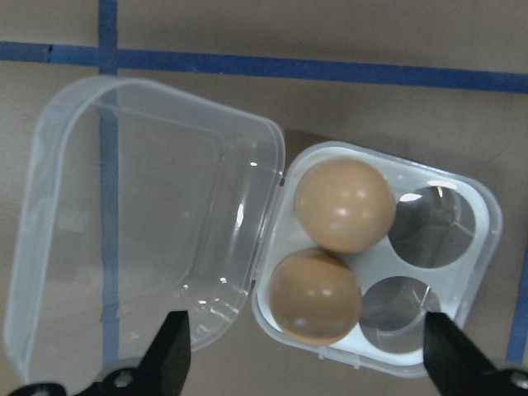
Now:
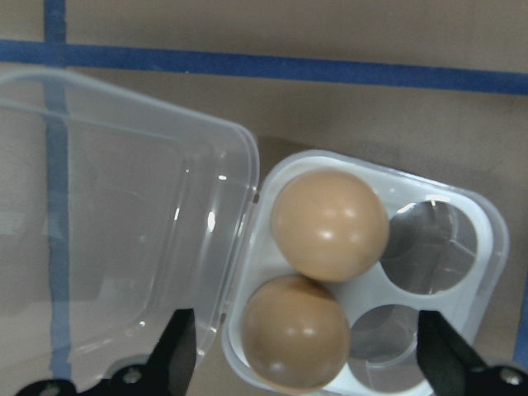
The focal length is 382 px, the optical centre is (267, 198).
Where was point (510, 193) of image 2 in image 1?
[507, 181]
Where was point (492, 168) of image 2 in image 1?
[492, 159]
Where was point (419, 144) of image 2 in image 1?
[425, 137]
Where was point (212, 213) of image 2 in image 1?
[244, 194]
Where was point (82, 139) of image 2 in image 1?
[130, 131]
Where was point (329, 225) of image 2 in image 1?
[344, 205]
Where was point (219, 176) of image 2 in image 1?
[251, 163]
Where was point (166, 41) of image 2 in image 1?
[203, 46]
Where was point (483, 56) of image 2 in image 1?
[484, 58]
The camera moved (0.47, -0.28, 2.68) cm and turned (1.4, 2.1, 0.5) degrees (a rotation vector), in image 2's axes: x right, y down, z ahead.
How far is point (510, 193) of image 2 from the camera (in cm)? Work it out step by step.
Match in image 1: (507, 181)
Lens distortion: small
Corrected for the turn = (507, 181) rotated by (-1.4, -2.1, -0.5) degrees = (488, 189)
Disparity in x = 488 - 510 = -22 px
Pixels from centre = 488 - 267 = 221 px
Depth = (focal length · move right - pixels from centre · move ahead) / disparity = (382 · 0.47 - 221 · 2.68) / (-22) = (179.54 - 592.28) / (-22) = -412.74 / (-22) = 18.8 cm
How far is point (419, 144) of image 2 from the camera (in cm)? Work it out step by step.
Match in image 1: (425, 137)
Lens distortion: small
Corrected for the turn = (425, 137) rotated by (-1.4, -2.1, -0.5) degrees = (408, 146)
Disparity in x = 408 - 419 = -11 px
Pixels from centre = 408 - 267 = 141 px
Depth = (focal length · move right - pixels from centre · move ahead) / disparity = (382 · 0.47 - 141 · 2.68) / (-11) = (179.54 - 377.88) / (-11) = -198.34 / (-11) = 18.0 cm
